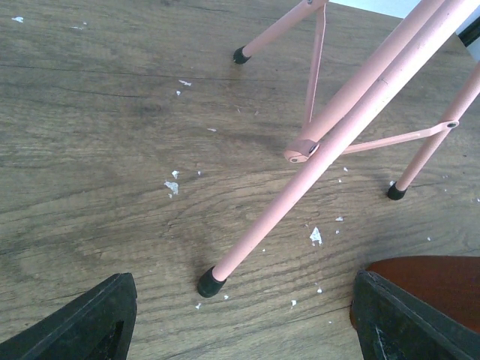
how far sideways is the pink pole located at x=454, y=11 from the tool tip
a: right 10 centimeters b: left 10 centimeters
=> a
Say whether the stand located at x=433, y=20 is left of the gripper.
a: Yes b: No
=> b
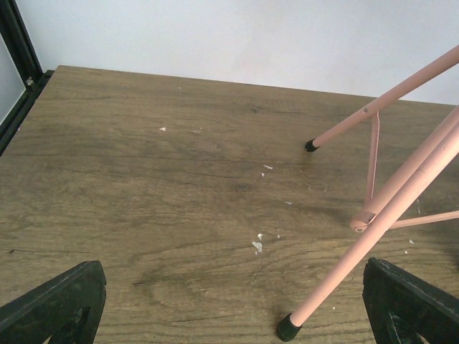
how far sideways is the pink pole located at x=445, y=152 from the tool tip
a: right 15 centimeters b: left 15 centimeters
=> a
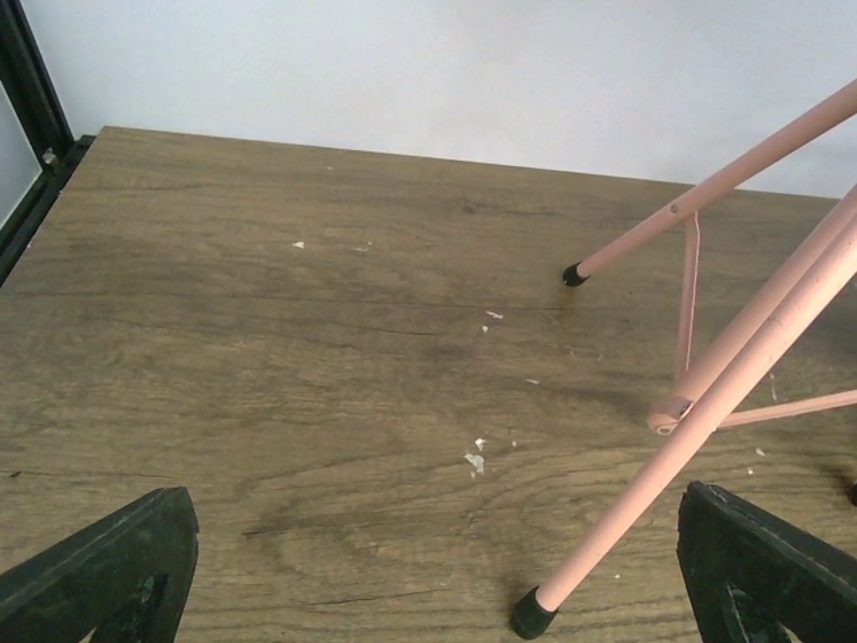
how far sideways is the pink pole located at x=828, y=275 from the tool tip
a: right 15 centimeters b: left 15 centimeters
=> a
